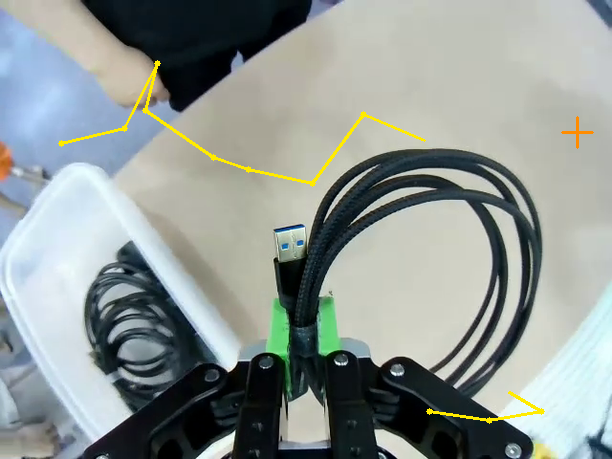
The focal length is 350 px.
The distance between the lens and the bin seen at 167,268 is 30.9 centimeters.
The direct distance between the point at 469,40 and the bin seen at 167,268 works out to 49.9 centimeters.
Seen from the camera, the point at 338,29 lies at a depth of 42.1 centimeters.
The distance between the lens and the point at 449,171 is 40.6 centimeters.
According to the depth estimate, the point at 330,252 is 13.8 centimeters from the camera.
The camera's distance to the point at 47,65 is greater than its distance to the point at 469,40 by 101.0 centimeters.
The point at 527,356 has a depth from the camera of 39.3 centimeters.
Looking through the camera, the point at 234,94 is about 42.2 centimeters away.
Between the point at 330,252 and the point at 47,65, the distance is 220.9 centimeters.
